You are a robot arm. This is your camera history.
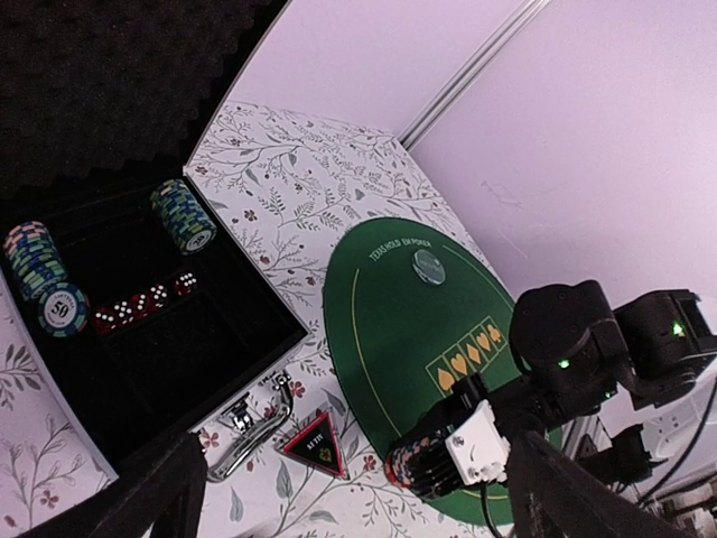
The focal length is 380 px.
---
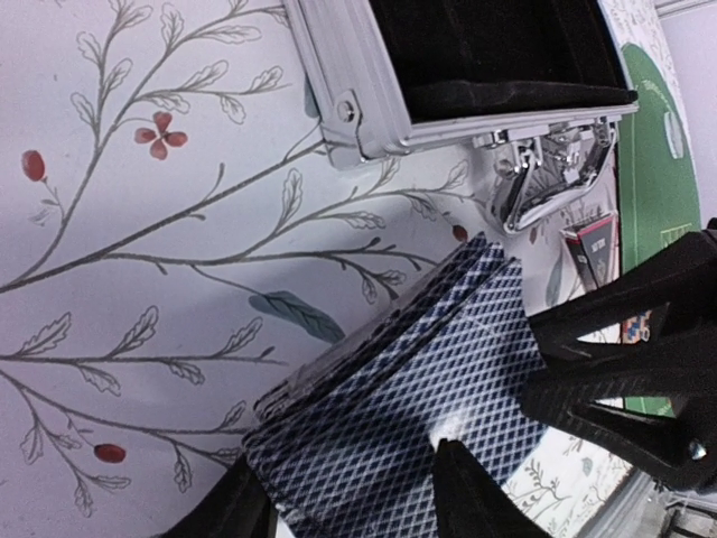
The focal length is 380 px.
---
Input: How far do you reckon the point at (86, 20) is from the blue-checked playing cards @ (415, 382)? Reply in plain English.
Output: The real-world distance between the point at (86, 20) and the blue-checked playing cards @ (415, 382) is approximately 5 in.
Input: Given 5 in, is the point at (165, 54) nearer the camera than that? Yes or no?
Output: Yes.
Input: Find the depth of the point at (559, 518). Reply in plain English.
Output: The camera's distance to the point at (559, 518) comes out to 8 in.
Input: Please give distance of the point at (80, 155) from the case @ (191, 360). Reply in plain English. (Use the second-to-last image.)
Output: Measured in 3D, the distance from the point at (80, 155) to the case @ (191, 360) is 7 in.
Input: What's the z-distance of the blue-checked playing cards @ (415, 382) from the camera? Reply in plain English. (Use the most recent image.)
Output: From the lens, the blue-checked playing cards @ (415, 382) is about 3 in away.
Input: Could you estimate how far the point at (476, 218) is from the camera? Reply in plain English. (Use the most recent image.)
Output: The point at (476, 218) has a depth from the camera of 5 in.
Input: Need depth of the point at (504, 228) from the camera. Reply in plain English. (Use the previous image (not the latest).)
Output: The camera sees the point at (504, 228) at a depth of 30 in.
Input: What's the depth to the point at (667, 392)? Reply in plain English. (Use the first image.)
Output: The distance from the camera to the point at (667, 392) is 8 in.
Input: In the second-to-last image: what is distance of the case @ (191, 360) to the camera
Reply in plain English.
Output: The depth at the case @ (191, 360) is 11 in.
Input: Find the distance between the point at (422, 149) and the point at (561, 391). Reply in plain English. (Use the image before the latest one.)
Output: Between the point at (422, 149) and the point at (561, 391), the distance is 29 in.
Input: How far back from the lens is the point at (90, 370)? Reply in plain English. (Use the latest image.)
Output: The distance from the camera to the point at (90, 370) is 3 in.
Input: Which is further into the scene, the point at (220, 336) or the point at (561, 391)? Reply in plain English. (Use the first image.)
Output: Measured from the camera, the farther of the point at (220, 336) and the point at (561, 391) is the point at (220, 336).
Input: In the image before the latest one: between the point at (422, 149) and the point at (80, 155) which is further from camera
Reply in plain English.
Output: When the point at (422, 149) and the point at (80, 155) are compared by camera distance, the farther is the point at (422, 149).
